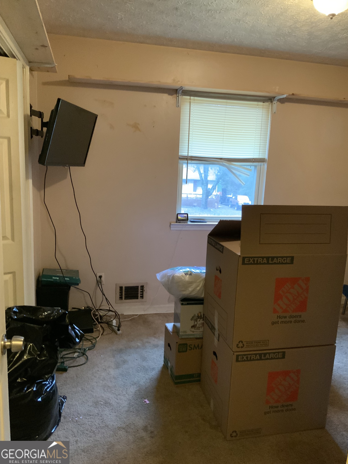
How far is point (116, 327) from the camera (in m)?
3.442
